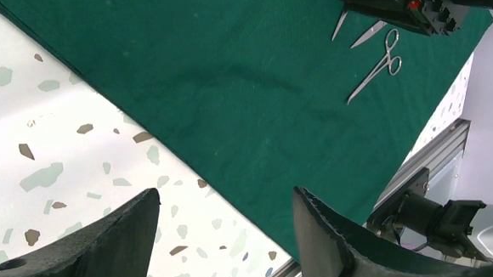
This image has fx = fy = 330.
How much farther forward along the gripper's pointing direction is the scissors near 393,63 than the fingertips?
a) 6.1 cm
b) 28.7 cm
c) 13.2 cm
b

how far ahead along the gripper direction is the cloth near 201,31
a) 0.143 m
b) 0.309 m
a

